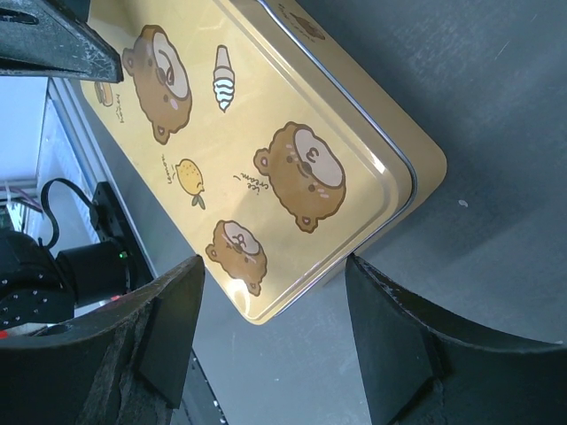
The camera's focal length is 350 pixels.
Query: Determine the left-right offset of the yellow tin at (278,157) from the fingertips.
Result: 2 mm to the right
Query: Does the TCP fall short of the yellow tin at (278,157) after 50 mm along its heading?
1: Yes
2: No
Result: 2
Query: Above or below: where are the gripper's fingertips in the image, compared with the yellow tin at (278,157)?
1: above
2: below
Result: 2
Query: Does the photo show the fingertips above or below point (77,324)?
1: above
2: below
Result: 1
